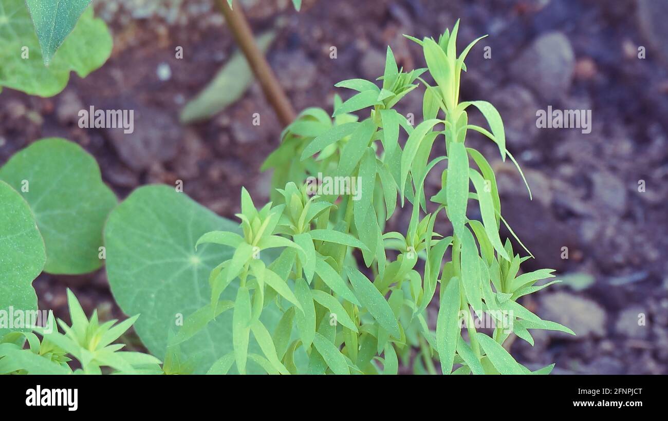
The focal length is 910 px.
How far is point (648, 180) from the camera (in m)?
0.544
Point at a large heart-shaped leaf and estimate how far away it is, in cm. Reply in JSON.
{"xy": [169, 269], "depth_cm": 39.7}
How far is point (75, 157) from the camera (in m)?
0.419
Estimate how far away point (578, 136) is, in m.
0.562
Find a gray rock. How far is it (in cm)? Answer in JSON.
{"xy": [147, 138], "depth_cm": 54.4}
